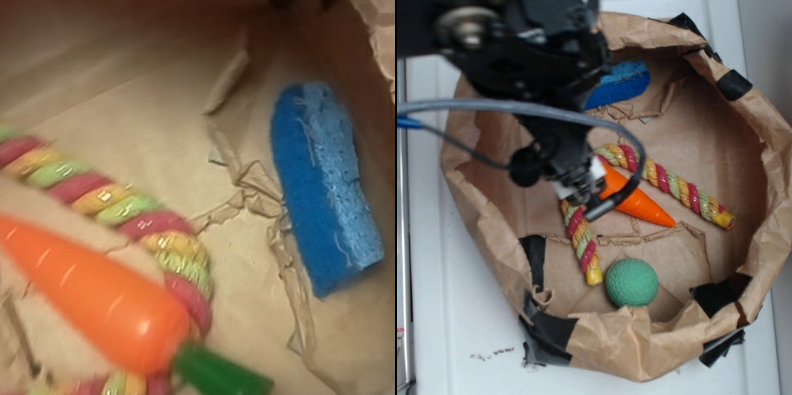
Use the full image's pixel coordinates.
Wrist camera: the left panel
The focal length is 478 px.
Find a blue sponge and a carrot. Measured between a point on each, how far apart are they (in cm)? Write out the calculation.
Blue sponge: at (326, 185), depth: about 16.3 cm
Carrot: at (94, 293), depth: about 17.0 cm
Difference across the image: about 8.9 cm
Depth difference = 17.0 - 16.3 = 0.7 cm
Distance = sqrt(difference across the image^2 + depth difference^2) = sqrt(8.9^2 + 0.7^2) = 8.9 cm
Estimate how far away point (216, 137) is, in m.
0.191
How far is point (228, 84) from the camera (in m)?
0.182
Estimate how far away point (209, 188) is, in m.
0.195
